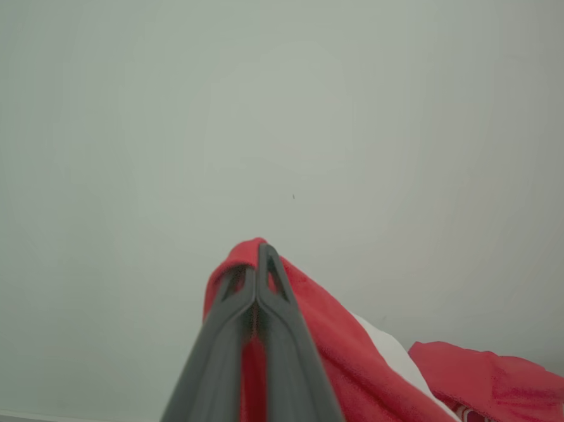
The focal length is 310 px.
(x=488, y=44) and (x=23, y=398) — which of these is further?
(x=23, y=398)

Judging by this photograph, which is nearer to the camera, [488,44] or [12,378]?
[488,44]

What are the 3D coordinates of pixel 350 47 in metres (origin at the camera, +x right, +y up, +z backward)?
(0.113, 0.273, -0.542)

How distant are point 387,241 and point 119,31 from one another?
0.62m

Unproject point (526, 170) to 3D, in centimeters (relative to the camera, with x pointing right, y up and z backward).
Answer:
(42.2, 6.9, -55.9)

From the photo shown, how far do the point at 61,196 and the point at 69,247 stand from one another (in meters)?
0.10

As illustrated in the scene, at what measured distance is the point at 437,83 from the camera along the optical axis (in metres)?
0.55

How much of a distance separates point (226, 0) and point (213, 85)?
0.14 metres

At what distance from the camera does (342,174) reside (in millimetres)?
570

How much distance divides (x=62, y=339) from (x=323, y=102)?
73.9 cm

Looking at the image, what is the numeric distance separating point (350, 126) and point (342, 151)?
0.146ft

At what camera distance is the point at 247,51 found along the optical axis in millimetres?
547

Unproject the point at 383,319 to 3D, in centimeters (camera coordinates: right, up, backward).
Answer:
(19.7, -21.3, -60.3)

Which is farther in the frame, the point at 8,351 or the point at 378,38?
the point at 8,351

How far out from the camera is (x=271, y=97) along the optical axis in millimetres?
557

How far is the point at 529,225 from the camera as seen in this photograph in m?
0.57

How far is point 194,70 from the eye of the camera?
1.815ft

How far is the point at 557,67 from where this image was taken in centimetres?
53.6

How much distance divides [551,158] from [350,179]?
34.2cm

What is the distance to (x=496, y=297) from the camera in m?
0.59

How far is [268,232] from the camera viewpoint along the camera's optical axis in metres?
0.59
